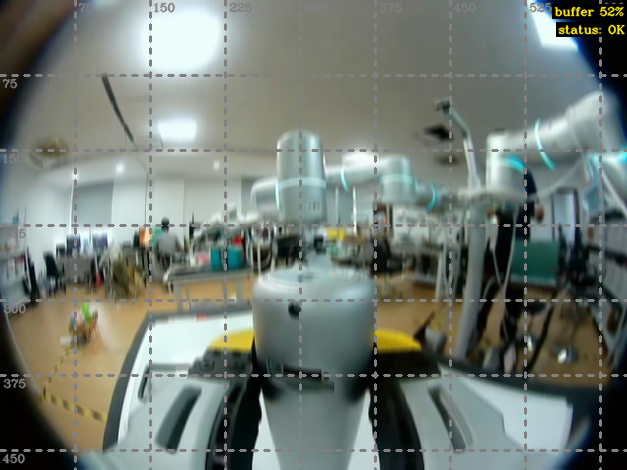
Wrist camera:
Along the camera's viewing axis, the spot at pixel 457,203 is 81 cm out.
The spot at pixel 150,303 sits 236 cm from the camera.
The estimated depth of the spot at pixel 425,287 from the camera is 324 cm.
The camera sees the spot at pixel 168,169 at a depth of 356 cm.
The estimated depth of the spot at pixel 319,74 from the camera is 162 cm.
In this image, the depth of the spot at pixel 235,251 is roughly 152 cm.
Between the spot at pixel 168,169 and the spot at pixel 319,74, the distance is 388 cm.
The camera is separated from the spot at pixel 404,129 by 269 cm.
